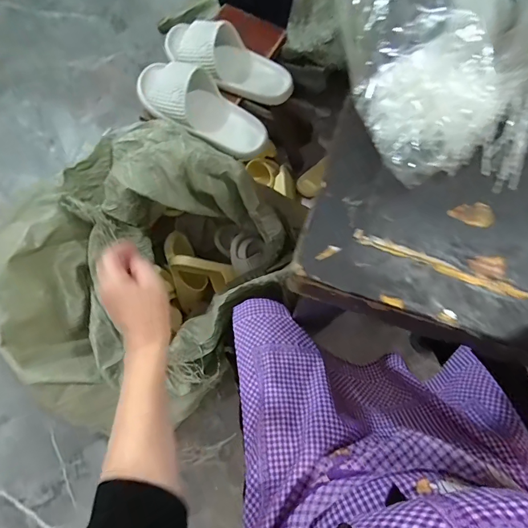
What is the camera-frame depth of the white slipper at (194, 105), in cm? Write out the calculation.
Opposite edges: (139, 75), (268, 140)
Real span across the view ≈ 27.3 cm
Span in the image = sqrt((268 - 139)^2 + (140 - 75)^2) = 144 px
Focal length ≈ 370 px
Depth = focal length * real span / span in the image = 370 * 27.3 / 144 = 70.1 cm
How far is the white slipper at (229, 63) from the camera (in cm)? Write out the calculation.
Opposite edges: (171, 27), (291, 94)
Real span across the view ≈ 27.0 cm
Span in the image = sqrt((291 - 171)^2 + (94 - 27)^2) = 137 px
Depth = focal length * real span / span in the image = 370 * 27.0 / 137 = 72.9 cm
